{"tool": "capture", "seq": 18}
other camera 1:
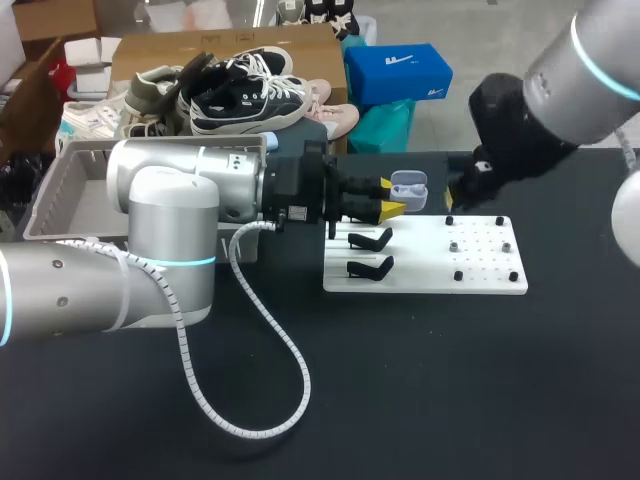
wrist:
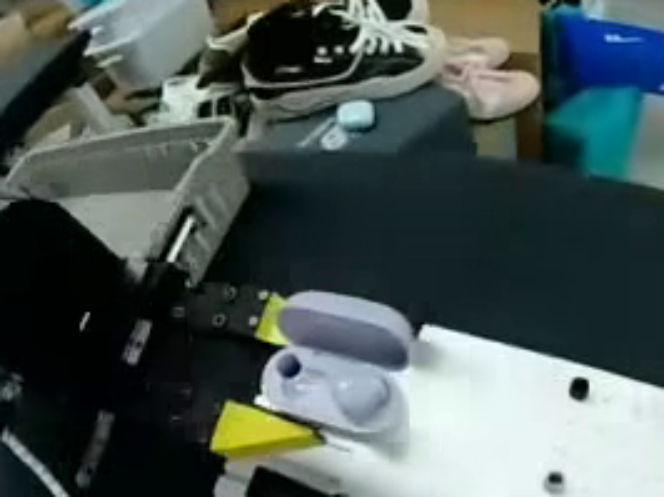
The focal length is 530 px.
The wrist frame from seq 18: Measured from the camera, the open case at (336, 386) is 17 cm away.
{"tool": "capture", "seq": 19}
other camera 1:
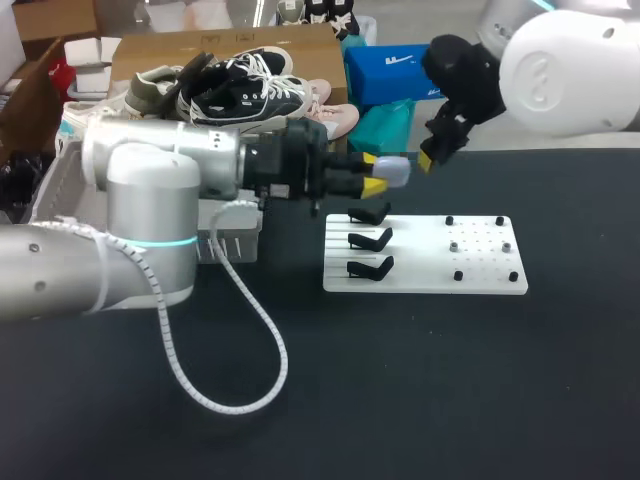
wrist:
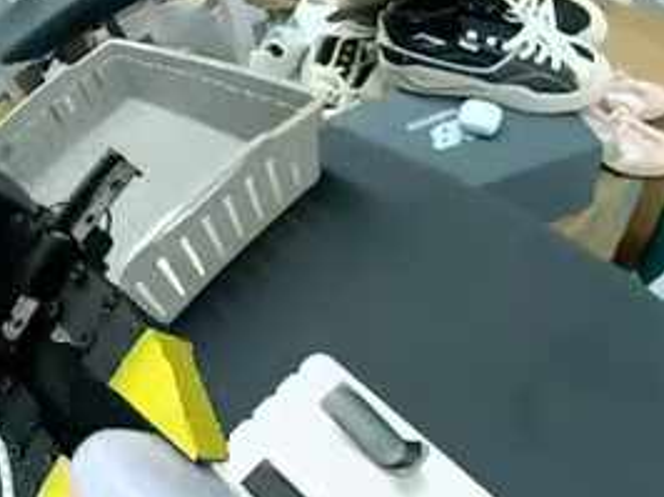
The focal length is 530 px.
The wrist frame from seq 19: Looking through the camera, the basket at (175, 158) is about 49 cm away.
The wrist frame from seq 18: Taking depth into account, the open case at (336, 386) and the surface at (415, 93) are 66 cm apart.
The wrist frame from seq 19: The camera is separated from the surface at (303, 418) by 30 cm.
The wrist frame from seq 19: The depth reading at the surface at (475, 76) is 62 cm.
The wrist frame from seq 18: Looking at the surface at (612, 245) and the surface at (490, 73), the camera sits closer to the surface at (612, 245).
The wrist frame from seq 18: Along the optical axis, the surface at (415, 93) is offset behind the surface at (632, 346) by 45 cm.
